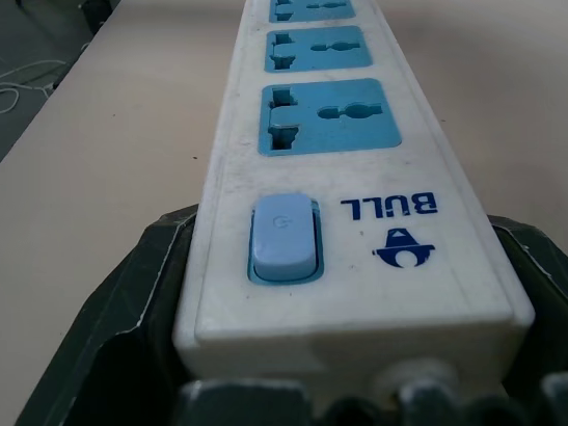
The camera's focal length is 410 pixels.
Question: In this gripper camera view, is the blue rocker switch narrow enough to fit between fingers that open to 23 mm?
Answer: yes

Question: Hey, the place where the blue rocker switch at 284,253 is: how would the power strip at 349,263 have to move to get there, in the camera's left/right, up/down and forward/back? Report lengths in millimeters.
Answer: 10 mm to the left, 2 mm up and 1 mm back

